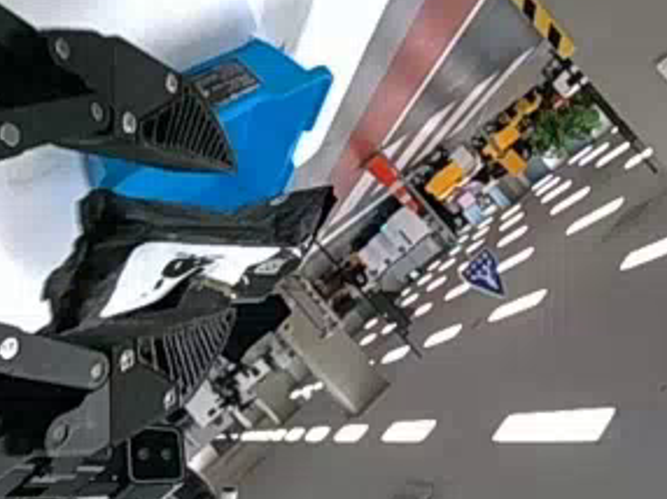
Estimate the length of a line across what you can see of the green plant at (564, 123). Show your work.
Real size ~ 85.9 cm
Opposite edges: (561, 109), (570, 150)
Size in pixels = sqrt((570 - 561)**2 + (150 - 109)**2) = 42 px
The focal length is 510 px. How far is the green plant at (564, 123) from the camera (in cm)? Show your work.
Distance from the camera = focal length * real size / size in pixels = 510 * 85.9 / 42 = 1043.1 cm
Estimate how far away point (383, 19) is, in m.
2.685
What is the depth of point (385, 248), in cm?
804.1
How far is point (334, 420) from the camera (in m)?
6.568
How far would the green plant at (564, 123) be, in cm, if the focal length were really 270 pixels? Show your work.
Distance from the camera = focal length * real size / size in pixels = 270 * 85.9 / 42 = 552.2 cm
